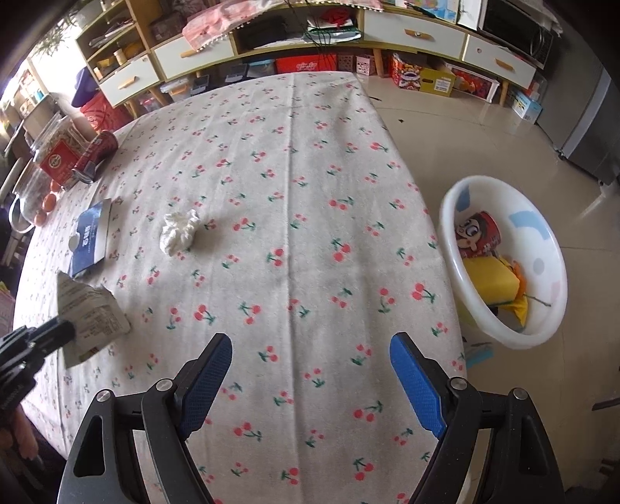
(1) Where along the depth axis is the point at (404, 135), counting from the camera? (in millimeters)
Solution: approximately 652 mm
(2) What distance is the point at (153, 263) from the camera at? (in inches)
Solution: approximately 7.1 in
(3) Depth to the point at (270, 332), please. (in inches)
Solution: approximately 5.9 in
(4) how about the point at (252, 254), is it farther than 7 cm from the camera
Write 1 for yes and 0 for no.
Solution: 1
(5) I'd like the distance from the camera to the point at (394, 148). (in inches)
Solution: approximately 8.3 in
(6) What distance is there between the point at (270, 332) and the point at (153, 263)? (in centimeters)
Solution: approximately 12.7 cm
